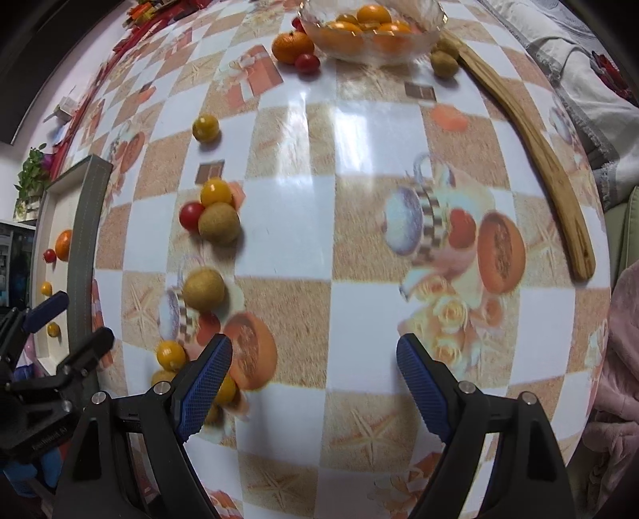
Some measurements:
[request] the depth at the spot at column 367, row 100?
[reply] Its depth is about 14.7 cm.
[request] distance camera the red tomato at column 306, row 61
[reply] Its depth is about 14.4 cm.
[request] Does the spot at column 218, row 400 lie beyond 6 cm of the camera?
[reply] yes
